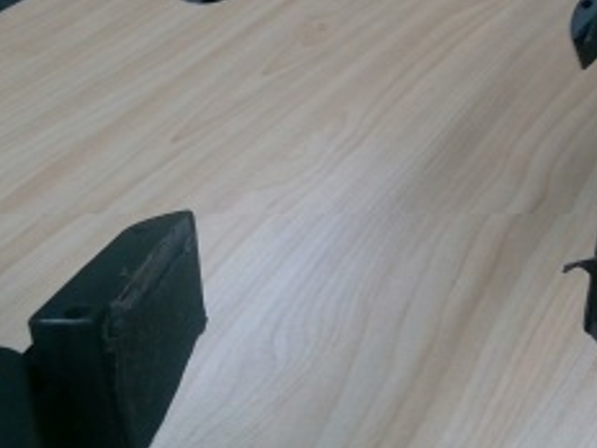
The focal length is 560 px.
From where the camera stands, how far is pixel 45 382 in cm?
7.3

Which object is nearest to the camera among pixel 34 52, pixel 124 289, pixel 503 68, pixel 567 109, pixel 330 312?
pixel 124 289

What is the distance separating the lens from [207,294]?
27.7cm

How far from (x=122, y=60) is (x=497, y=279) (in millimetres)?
275

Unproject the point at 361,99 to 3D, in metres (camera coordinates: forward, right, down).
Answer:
(0.351, 0.040, -0.078)

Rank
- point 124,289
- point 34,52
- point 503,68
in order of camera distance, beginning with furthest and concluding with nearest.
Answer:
point 34,52
point 503,68
point 124,289

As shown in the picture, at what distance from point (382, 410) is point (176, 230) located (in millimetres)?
173

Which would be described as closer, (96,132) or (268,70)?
(96,132)

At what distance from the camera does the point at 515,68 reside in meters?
0.363

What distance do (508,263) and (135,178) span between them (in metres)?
0.208

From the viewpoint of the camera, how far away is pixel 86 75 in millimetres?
375

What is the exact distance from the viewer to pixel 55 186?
322 millimetres

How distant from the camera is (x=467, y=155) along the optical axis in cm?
32.0

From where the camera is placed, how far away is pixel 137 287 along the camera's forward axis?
81 mm

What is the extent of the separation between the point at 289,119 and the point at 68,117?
0.434 feet

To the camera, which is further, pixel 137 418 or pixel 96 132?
pixel 96 132

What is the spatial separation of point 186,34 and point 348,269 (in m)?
0.215

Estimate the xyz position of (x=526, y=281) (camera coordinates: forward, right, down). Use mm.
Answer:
(270, 115, 29)

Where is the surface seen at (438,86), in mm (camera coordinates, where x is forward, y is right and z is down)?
(356, 90, -88)

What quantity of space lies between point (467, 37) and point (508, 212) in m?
0.151

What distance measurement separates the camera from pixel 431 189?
0.307 meters

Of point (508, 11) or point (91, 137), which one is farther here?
point (508, 11)

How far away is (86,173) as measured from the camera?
32.6 cm
